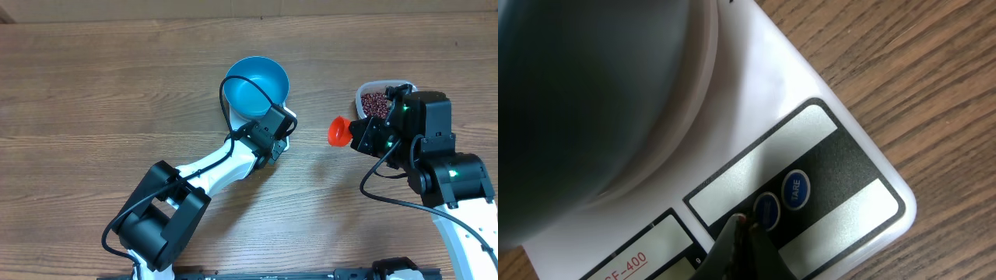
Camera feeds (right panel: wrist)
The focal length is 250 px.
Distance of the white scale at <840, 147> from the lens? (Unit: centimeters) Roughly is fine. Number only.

10

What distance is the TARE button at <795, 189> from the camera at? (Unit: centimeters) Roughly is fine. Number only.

10

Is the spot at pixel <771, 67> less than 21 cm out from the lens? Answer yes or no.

Yes.

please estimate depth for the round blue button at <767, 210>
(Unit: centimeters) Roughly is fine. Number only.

10

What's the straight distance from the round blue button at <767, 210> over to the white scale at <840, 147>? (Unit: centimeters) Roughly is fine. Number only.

4

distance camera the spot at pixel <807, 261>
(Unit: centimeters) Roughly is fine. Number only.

10

